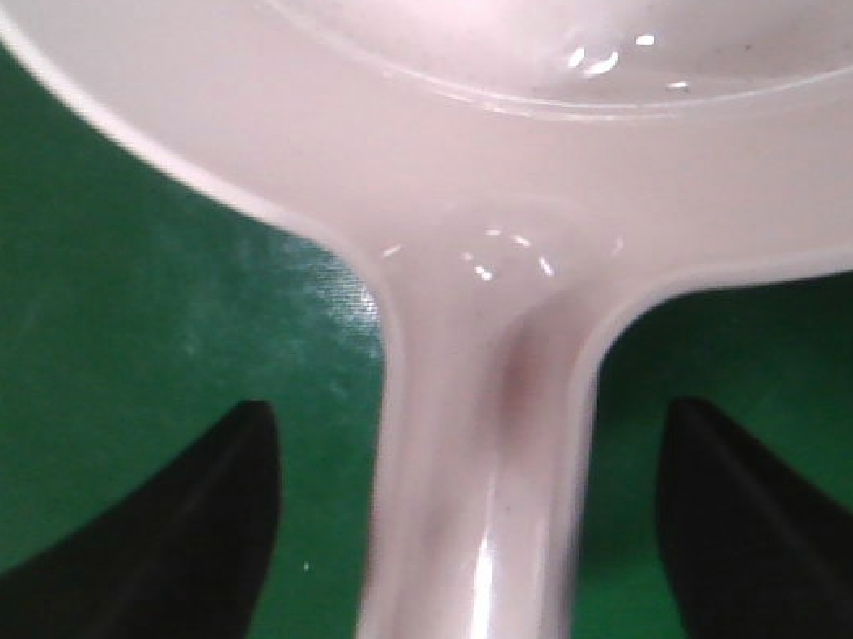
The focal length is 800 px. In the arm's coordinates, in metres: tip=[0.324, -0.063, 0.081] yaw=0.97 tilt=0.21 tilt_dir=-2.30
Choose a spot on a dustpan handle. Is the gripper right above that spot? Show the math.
Dustpan handle: at (473, 550)
Spot straight below the gripper: (477, 455)
Gap right in the image ≈ 0.002 m
Gap up in the image ≈ -0.007 m
Image right, in the arm's axes = (cos(yaw), sin(yaw)) = (cos(0.97), sin(0.97)) = (0.565, 0.825)
Image up, in the arm's axes = (-sin(yaw), cos(yaw)) = (-0.825, 0.565)
Move = gap right × image right + gap up × image up = 0.002 × (0.565, 0.825) + (-0.007) × (-0.825, 0.565) = (0.007, -0.002) m
Goal = tip + move = (0.324, -0.063) + (0.007, -0.002) = (0.331, -0.065) m
Distance to move = √(0.007² + (-0.002)²) = 0.007 m
Lined up (within 0.02 m)? 0.007 < 0.02, so yes
